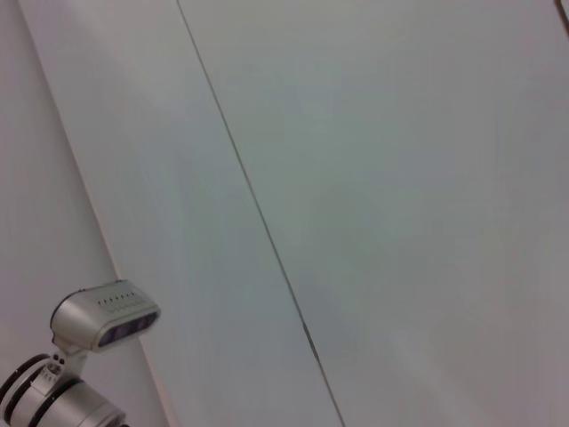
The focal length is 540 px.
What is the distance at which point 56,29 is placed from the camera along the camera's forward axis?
98.5cm

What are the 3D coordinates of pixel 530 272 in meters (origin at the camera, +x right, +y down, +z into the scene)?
(0.216, 0.052, 0.489)

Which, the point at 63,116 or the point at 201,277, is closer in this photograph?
the point at 201,277

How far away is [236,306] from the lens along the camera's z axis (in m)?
0.781

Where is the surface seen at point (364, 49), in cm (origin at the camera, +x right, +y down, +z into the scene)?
(7.6, -17.0, 55.4)

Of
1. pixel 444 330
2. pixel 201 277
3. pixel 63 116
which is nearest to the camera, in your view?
pixel 444 330

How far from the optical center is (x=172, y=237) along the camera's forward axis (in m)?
0.858

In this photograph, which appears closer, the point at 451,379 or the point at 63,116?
the point at 451,379

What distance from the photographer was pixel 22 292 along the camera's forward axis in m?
0.905

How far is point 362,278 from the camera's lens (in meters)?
0.614

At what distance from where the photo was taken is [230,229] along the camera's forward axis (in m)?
0.755

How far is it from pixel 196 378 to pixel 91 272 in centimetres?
28.8

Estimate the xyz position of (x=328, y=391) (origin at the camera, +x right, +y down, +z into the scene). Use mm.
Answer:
(48, 224, 685)

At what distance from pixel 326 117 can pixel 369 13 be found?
117mm

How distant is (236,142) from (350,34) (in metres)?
0.221

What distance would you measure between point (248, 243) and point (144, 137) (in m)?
0.266

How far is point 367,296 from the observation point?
61.4cm

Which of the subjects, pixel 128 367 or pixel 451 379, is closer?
pixel 451 379

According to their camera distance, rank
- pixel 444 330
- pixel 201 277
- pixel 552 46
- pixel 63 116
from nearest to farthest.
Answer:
pixel 552 46 → pixel 444 330 → pixel 201 277 → pixel 63 116

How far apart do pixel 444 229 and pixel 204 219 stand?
378 mm

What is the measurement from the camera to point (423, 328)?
1.880 feet

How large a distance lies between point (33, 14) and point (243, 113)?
599 millimetres

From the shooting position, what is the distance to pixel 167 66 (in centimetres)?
78.2
